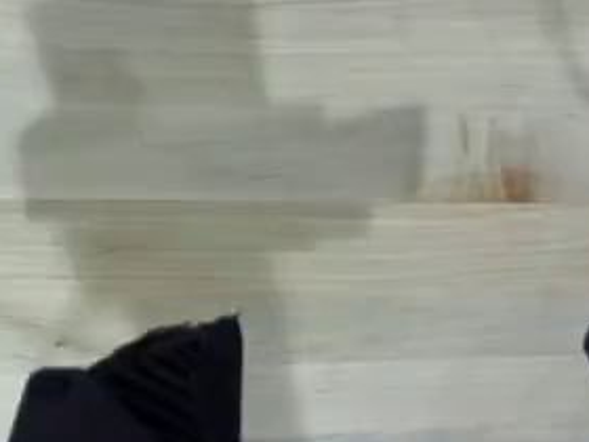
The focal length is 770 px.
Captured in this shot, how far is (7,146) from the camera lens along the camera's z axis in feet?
1.141

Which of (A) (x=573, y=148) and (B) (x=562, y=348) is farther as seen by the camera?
(B) (x=562, y=348)

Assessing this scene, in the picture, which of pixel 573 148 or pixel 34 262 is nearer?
pixel 34 262

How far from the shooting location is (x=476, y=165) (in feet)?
1.349

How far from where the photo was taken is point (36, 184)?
0.356m

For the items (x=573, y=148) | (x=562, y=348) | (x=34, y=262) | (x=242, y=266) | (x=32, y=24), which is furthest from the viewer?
(x=562, y=348)

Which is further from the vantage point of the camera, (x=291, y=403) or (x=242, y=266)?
(x=291, y=403)

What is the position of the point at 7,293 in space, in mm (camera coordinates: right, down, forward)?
(-141, 35, 366)

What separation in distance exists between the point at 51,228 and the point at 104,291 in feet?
0.135

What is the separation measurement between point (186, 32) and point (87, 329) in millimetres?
154

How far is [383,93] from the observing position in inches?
15.24

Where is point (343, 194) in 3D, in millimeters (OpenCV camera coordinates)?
(25, -13, 397)

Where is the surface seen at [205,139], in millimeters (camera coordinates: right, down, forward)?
(-43, -39, 370)

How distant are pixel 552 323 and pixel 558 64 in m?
0.146

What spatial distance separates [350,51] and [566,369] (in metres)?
0.234

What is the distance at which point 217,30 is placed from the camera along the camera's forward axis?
358 mm

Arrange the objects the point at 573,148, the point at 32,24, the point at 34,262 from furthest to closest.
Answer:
the point at 573,148 > the point at 34,262 > the point at 32,24

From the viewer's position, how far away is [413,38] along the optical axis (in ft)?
1.259

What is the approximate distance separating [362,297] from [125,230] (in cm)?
13.3

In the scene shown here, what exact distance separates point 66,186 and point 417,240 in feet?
0.605

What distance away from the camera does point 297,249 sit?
1.307ft

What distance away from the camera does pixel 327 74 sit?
37.7 centimetres

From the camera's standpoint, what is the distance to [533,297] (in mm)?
443
